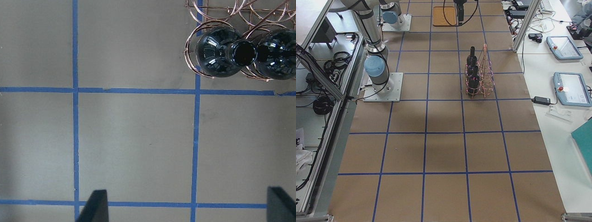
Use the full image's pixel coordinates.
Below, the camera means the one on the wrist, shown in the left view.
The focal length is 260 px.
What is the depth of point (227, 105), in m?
0.52
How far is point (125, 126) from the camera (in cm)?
52.3
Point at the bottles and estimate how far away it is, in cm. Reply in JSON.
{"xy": [221, 52], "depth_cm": 32.1}
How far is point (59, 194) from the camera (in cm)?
53.8
